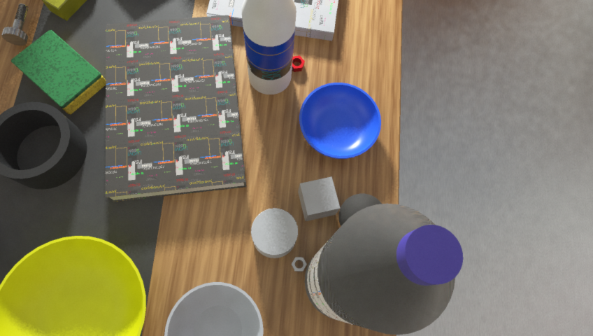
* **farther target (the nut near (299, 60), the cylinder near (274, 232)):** The nut.
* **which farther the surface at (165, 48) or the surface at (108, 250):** The surface at (165, 48).
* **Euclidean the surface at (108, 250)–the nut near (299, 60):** 0.349 m.
